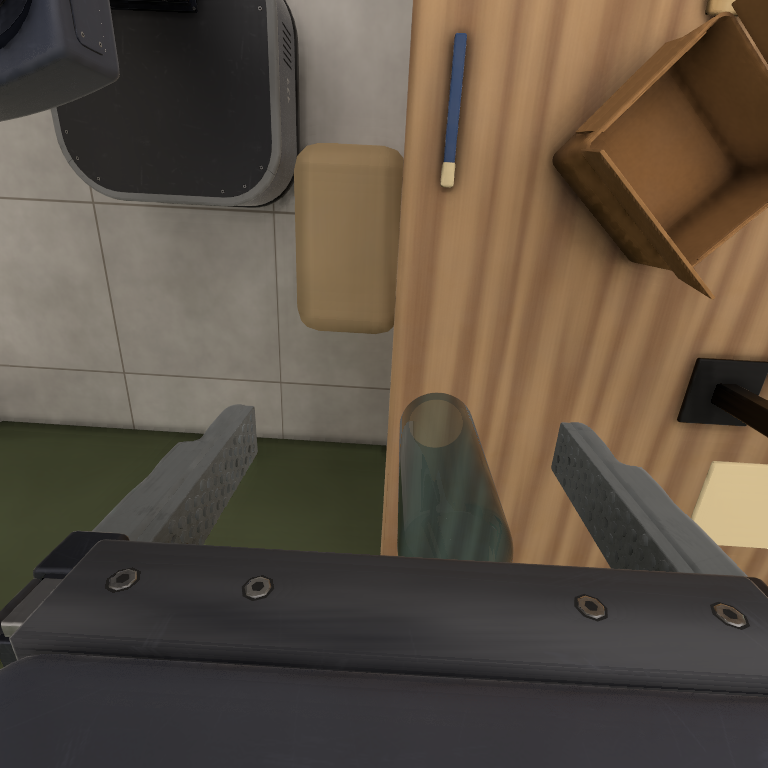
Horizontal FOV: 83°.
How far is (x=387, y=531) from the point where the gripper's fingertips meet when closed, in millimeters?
552

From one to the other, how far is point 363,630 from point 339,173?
0.836 meters

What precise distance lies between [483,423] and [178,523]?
1.736ft

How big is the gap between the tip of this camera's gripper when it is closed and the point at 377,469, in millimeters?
1163

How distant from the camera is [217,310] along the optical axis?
4.250ft

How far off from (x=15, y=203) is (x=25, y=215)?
0.036 m

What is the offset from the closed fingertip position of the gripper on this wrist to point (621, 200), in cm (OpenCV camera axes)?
(20.3, -18.3, 22.4)

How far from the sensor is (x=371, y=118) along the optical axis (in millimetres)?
1097

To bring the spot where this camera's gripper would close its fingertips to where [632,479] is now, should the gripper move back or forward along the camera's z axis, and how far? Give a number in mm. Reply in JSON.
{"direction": "back", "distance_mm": 40}

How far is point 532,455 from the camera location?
61.4 cm

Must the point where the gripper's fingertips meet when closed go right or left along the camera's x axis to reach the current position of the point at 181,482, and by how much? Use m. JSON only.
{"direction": "left", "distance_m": 0.060}

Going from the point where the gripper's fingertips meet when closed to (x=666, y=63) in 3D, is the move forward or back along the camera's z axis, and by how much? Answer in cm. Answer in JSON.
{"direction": "forward", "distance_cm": 20.3}

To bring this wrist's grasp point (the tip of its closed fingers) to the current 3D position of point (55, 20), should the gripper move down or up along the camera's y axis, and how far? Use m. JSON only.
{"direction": "up", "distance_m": 0.297}

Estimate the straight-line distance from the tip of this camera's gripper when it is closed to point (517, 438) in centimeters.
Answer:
48.1

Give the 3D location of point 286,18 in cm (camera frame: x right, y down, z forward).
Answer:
(-20.3, -76.0, 90.6)

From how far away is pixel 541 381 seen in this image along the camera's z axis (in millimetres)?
573

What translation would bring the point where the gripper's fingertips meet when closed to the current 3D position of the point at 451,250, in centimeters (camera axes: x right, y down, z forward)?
(7.2, -17.9, 35.6)

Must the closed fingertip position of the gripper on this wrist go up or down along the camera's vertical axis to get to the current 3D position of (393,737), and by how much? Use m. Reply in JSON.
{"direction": "down", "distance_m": 0.019}

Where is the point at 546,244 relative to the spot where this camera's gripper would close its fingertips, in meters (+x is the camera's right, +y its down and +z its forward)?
(0.183, -0.184, 0.349)

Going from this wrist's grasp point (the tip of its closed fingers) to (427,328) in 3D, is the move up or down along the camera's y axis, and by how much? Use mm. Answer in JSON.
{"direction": "up", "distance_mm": 90}
